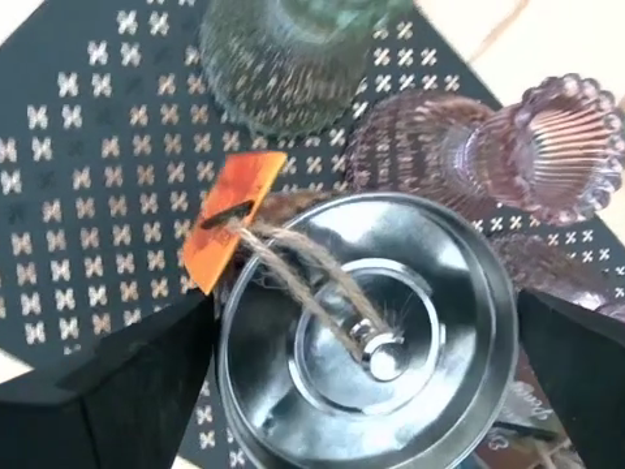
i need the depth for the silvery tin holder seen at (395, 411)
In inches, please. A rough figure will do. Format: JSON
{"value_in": 4}
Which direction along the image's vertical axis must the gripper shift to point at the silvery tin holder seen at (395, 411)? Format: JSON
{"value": "down"}
